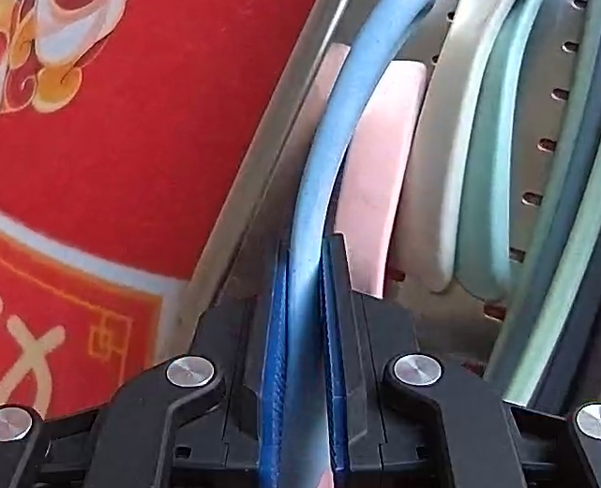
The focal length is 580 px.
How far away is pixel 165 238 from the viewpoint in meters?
0.180

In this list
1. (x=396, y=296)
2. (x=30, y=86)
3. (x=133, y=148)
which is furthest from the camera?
(x=30, y=86)

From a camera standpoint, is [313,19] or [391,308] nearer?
[391,308]

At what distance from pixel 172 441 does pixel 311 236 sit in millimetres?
54

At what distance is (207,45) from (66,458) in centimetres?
15.3

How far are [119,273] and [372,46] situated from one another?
0.109 meters

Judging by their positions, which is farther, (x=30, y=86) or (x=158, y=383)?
(x=30, y=86)

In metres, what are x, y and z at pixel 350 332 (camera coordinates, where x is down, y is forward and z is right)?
(0.015, 0.094, 0.008)

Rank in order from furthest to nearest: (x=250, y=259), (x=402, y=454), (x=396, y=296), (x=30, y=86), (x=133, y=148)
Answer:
(x=30, y=86)
(x=133, y=148)
(x=396, y=296)
(x=250, y=259)
(x=402, y=454)

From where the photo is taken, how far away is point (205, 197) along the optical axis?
17.8 cm

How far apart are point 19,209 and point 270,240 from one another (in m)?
0.122

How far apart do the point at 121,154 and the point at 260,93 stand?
53 mm

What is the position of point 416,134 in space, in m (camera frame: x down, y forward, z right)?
(-0.027, 0.142, 0.029)

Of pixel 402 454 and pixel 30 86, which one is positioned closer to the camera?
pixel 402 454

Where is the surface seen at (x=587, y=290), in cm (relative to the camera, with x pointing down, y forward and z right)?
(1.4, 13.3, 7.1)

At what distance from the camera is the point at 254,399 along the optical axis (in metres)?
0.081

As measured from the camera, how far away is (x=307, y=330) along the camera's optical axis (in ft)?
0.360

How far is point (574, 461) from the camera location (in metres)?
0.068

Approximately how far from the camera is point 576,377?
0.129 meters

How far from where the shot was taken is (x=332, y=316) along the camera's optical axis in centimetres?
9.9

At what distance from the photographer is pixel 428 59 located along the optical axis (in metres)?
0.161

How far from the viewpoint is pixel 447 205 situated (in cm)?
13.5

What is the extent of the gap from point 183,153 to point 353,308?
105mm
